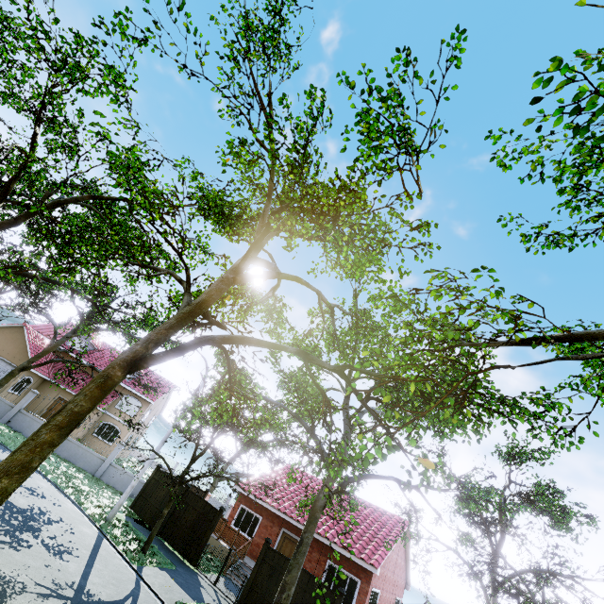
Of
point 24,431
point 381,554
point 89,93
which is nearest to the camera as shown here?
point 89,93

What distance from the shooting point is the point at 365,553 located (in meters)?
16.5

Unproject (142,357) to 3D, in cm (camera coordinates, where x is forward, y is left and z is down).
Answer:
(677, 359, 124)

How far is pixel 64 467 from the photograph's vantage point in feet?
60.5

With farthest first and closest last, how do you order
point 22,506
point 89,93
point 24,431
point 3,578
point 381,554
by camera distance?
1. point 24,431
2. point 381,554
3. point 22,506
4. point 89,93
5. point 3,578

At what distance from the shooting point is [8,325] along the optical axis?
26656mm

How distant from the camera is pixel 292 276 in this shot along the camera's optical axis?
34.2 feet

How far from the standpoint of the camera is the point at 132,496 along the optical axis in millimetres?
21266

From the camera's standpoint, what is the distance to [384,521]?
2019 centimetres

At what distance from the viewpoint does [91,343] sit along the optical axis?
3369cm

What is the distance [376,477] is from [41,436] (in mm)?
12501

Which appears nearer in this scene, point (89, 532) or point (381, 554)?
point (89, 532)

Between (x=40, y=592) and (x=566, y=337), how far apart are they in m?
13.0

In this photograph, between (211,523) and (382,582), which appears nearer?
(211,523)

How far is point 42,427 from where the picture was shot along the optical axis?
5699mm

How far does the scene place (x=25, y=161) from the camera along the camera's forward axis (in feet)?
37.7

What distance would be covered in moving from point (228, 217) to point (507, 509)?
17.7 metres

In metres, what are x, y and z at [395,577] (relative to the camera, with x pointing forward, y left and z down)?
(19.98, -6.21, 18.20)

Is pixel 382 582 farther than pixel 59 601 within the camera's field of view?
Yes

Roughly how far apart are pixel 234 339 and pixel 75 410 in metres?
3.39

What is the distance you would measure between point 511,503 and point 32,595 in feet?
55.5

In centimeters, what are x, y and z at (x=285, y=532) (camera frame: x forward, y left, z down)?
(1892, 103, 1446)

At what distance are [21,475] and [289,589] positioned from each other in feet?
31.6
